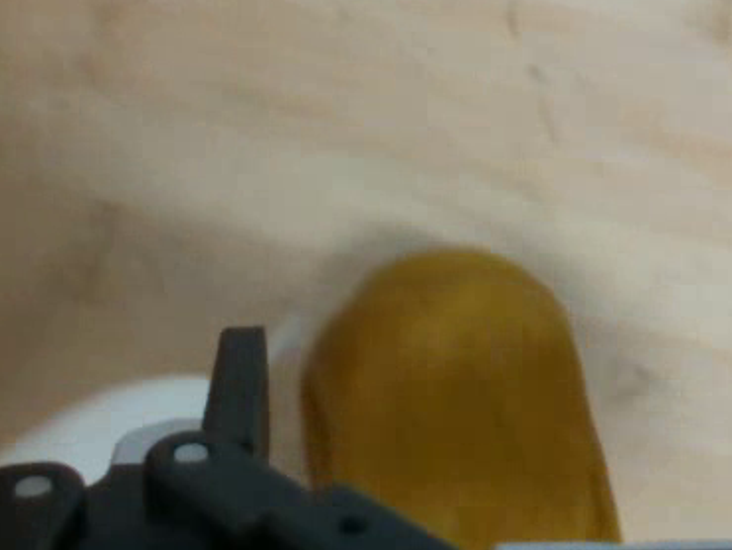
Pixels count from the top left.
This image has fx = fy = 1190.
For the spot at x=315, y=515 and the spot at x=699, y=188, whose distance to the camera is larger?
the spot at x=699, y=188
depth from camera for the spot at x=450, y=10
Use cm. Say it as you would aloud.
twenty-eight centimetres
Report the depth value at the spot at x=101, y=208. Use cm. Say it as you would aloud.
twenty-seven centimetres
Is it the spot at x=277, y=509 or the spot at x=412, y=60 that's closer to the camera?
the spot at x=277, y=509
camera to the spot at x=414, y=194 distance pls
Use cm. Say it as you would aloud.
twenty-eight centimetres
How far does the spot at x=450, y=10 sit from the spot at x=315, y=515 in cm? Say it as you would aloud.
nineteen centimetres
